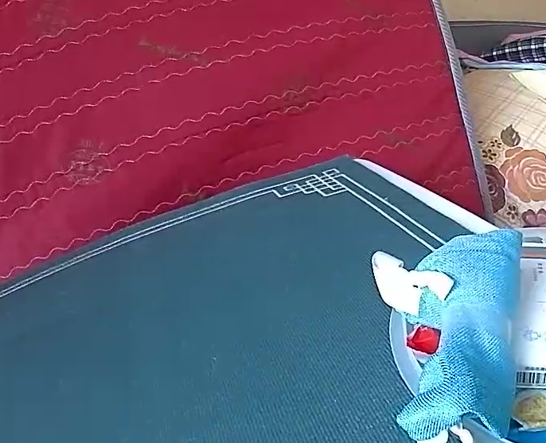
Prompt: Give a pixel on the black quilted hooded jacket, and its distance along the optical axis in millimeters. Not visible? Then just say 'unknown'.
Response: unknown

